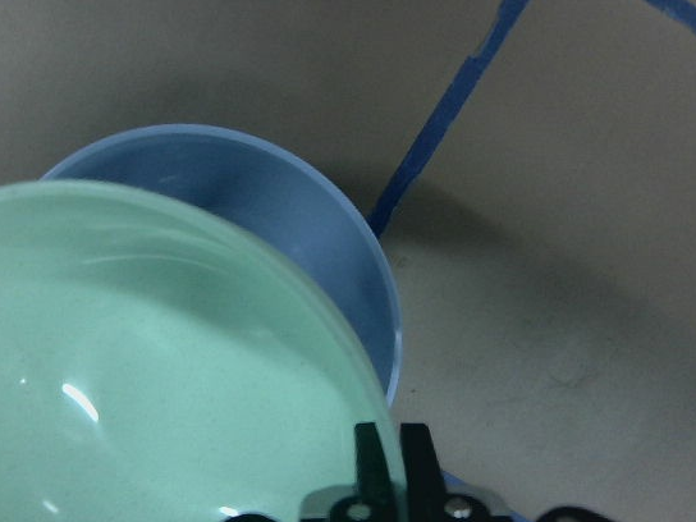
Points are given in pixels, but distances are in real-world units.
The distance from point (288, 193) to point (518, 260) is 11.5 cm.
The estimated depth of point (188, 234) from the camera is 15.8 cm.
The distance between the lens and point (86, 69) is 26.1 cm.
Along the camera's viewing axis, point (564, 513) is 11.0 cm out.
